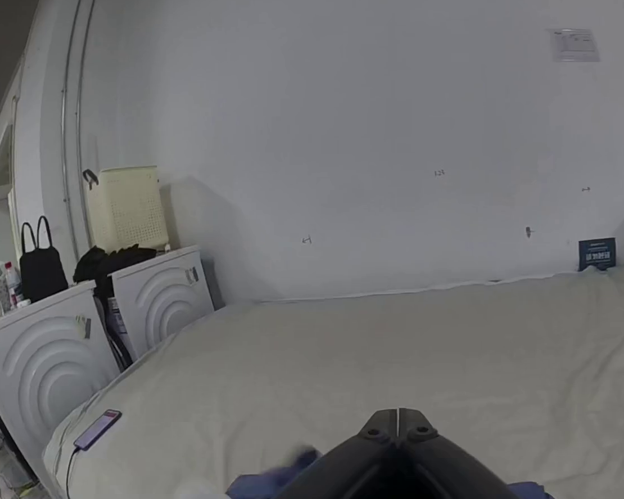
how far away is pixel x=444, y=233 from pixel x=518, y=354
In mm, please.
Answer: That's roughly 747 mm.
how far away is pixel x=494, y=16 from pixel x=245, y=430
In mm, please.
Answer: That's roughly 1668 mm.
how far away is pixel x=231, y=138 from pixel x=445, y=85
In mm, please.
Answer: That's roughly 1090 mm.
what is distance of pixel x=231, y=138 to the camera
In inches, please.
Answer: 64.7 in, roughly.
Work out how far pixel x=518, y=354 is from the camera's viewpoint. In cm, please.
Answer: Close to 56.7 cm.
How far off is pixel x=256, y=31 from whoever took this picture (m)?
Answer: Looks like 1.489 m.
